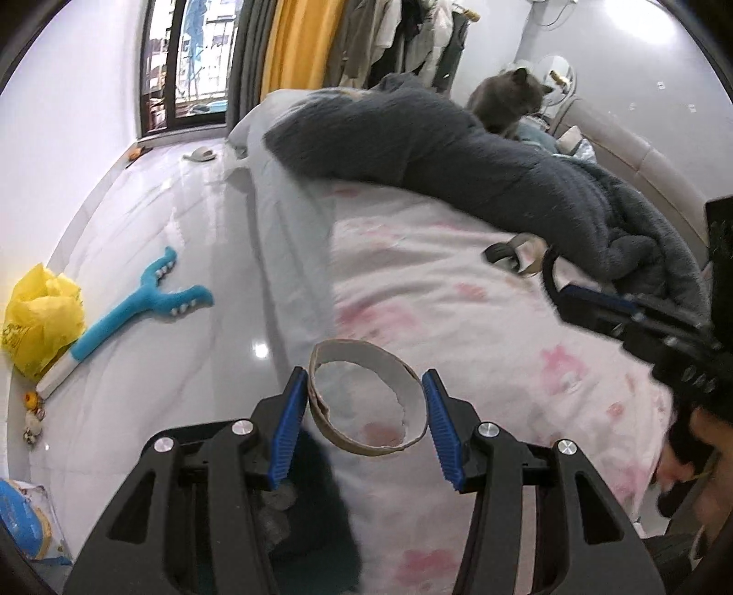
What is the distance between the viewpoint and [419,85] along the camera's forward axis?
0.58 m

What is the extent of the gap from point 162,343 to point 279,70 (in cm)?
168.2

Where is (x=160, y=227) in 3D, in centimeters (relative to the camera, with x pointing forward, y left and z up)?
(83.4, 76.9, 28.5)

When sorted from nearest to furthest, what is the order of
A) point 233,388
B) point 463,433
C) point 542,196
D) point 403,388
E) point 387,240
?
point 463,433 → point 403,388 → point 387,240 → point 542,196 → point 233,388

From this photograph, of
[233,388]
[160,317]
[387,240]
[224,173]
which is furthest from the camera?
[224,173]

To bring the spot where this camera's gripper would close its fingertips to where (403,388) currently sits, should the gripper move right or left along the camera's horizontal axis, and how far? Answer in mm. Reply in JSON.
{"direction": "right", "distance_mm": 19}

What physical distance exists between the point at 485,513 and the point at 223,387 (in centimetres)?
62.1

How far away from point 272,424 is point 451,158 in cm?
35.0

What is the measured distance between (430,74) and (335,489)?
2.25 meters

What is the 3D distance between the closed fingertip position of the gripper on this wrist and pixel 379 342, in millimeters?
69

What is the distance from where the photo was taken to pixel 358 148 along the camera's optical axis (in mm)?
278

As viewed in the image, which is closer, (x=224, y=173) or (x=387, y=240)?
(x=387, y=240)

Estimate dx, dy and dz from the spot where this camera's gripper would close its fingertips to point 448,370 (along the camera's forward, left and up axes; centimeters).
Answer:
(4.6, -5.6, -1.0)

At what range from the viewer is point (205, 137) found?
147.5 cm

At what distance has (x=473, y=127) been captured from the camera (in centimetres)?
33.0

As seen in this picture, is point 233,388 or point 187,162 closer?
point 233,388

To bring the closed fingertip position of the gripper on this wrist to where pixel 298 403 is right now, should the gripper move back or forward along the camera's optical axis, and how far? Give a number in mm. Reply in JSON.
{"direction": "back", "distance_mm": 32}

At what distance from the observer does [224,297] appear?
70.6 centimetres

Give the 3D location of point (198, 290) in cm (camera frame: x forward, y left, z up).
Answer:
(65.9, 44.3, 3.3)

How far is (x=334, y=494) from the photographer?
0.25 metres

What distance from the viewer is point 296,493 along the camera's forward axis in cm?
41.4

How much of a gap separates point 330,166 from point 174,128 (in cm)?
210.7

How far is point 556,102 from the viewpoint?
137.7cm

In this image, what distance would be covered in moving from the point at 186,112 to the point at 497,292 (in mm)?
2628

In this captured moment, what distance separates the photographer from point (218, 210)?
957 mm

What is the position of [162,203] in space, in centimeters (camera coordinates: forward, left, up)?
(93.3, 87.0, 43.0)

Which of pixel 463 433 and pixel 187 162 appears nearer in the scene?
pixel 463 433
